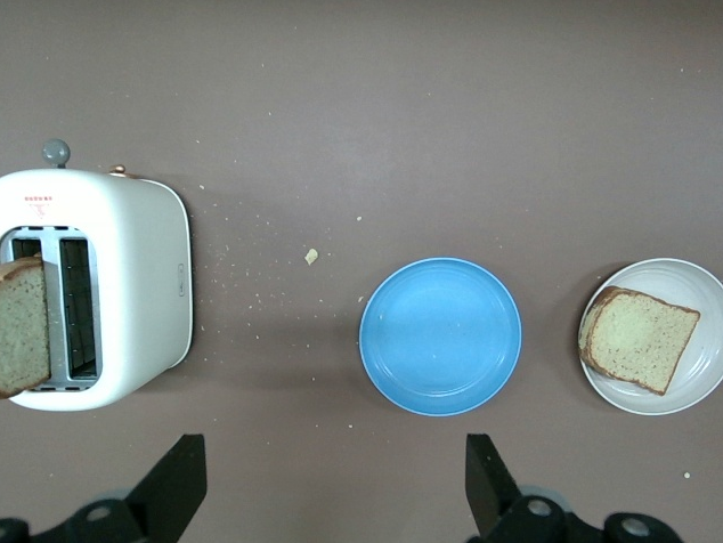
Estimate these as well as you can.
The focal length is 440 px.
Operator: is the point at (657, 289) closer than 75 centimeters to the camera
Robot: Yes
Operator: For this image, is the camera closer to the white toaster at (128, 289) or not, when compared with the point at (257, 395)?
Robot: Yes
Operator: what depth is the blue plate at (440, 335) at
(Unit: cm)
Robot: 55.4 centimeters
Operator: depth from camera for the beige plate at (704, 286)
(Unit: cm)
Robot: 54.5 centimeters
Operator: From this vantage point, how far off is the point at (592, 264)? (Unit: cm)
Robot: 55.2 centimeters
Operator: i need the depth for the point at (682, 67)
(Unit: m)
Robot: 0.528 meters
